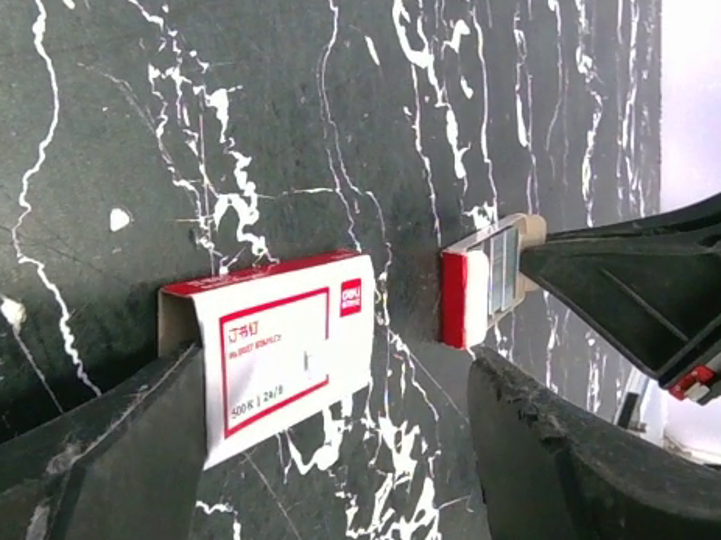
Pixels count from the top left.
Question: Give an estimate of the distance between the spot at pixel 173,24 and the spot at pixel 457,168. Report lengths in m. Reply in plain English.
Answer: Approximately 0.144m.

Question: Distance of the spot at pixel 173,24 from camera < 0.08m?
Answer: Nope

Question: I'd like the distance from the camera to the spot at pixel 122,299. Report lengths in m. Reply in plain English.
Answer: Somewhere near 0.133m.

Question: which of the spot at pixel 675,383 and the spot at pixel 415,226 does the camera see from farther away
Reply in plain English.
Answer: The spot at pixel 675,383, it's more distant.

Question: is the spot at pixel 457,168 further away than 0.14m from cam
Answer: Yep

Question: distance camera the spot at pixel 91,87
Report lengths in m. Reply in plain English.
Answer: The spot at pixel 91,87 sits about 0.121m away.

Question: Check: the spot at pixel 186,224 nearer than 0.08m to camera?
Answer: Nope

